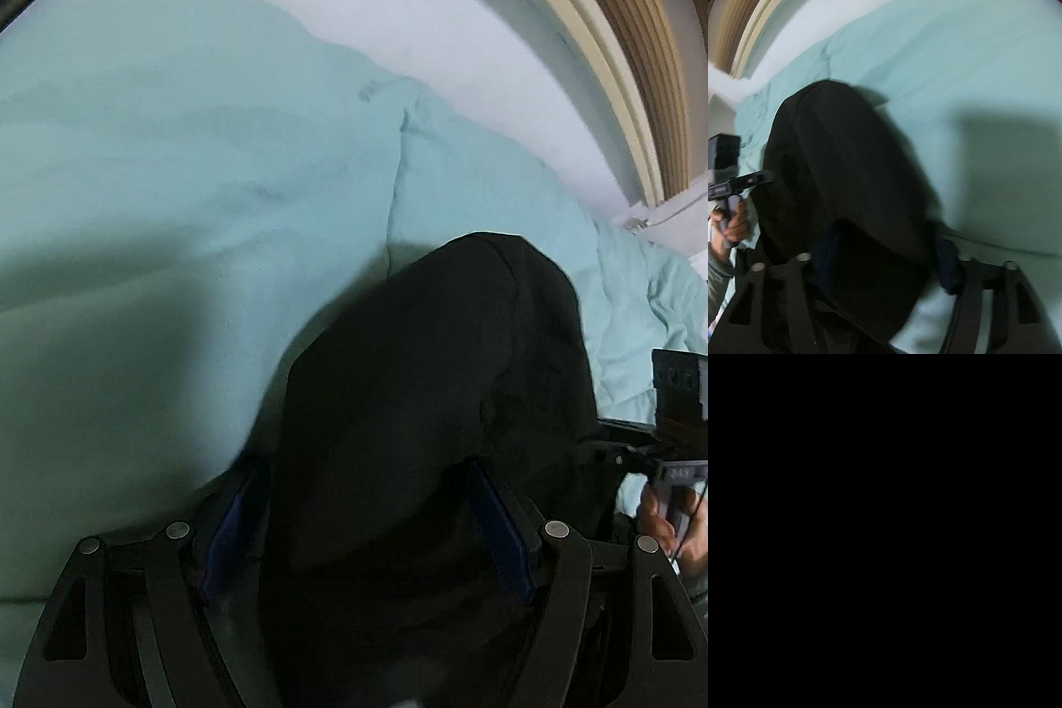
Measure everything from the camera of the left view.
distance from camera to pixel [281, 162]? -> Roughly 114mm from the viewpoint.
distance from camera to the black garment near [432, 381]? -> Roughly 109mm from the viewpoint.
distance from camera to pixel [397, 496]? -> Roughly 99mm from the viewpoint.
distance from camera to the pale green bed sheet near [132, 191]? -> Roughly 77mm from the viewpoint.
distance from camera to pixel [647, 397]? -> Roughly 451mm from the viewpoint.
distance from camera to pixel [418, 579]? -> Roughly 92mm from the viewpoint.
If I'm looking through this camera, how far away is pixel [162, 335]? -> Around 80mm.
Is it more than 130mm from the camera to pixel [341, 598]? -> Nope
